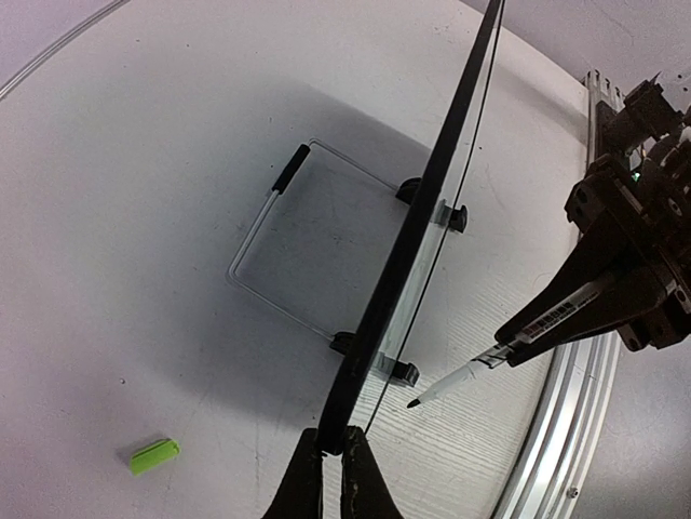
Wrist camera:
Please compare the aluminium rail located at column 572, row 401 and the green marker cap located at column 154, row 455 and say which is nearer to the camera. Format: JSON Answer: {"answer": "green marker cap"}
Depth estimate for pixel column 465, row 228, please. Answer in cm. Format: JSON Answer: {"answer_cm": 35.3}
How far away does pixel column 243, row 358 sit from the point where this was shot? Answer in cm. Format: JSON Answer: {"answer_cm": 26.8}
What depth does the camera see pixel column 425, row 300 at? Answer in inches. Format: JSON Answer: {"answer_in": 12.4}
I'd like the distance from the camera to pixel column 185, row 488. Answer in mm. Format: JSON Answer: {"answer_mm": 221}
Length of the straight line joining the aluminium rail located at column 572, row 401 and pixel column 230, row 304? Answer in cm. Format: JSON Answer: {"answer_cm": 34.1}
